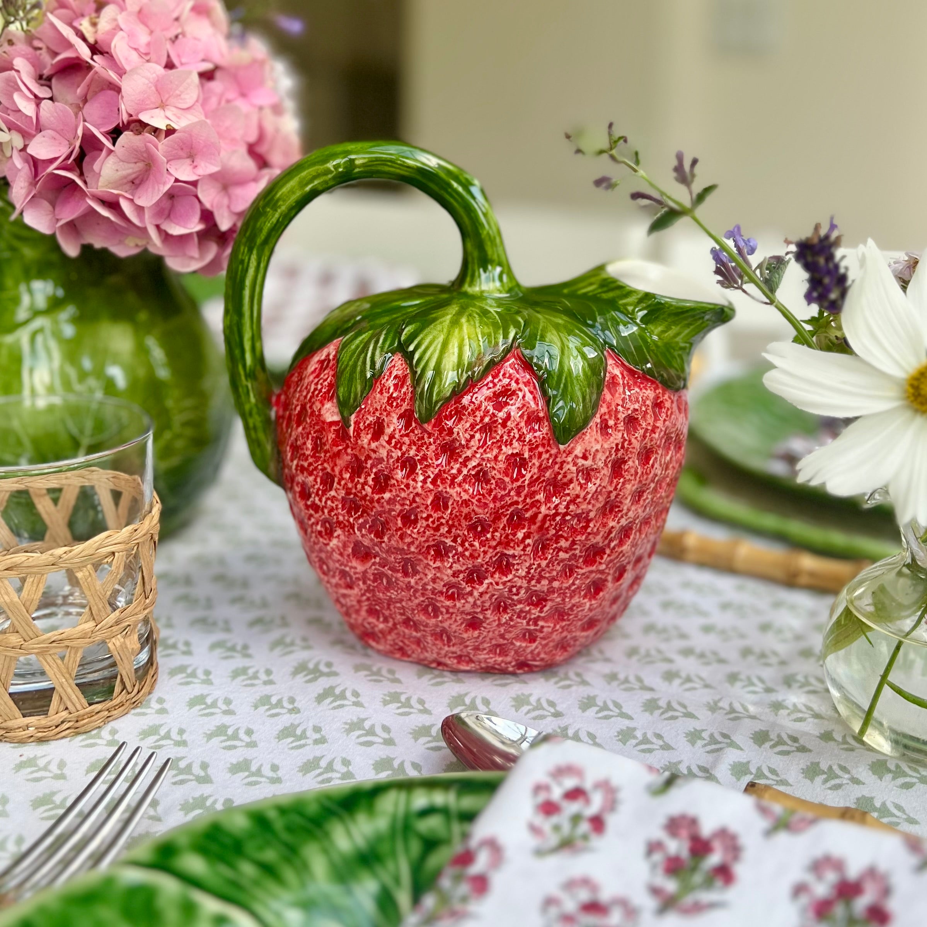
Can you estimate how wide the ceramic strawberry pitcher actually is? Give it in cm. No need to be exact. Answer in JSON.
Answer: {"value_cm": 21}
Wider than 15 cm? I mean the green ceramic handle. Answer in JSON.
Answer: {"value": false}
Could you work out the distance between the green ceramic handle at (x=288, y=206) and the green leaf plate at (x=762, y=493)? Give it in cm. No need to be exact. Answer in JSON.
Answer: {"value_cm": 34}
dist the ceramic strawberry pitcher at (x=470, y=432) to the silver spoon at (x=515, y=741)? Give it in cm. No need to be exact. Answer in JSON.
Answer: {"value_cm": 11}
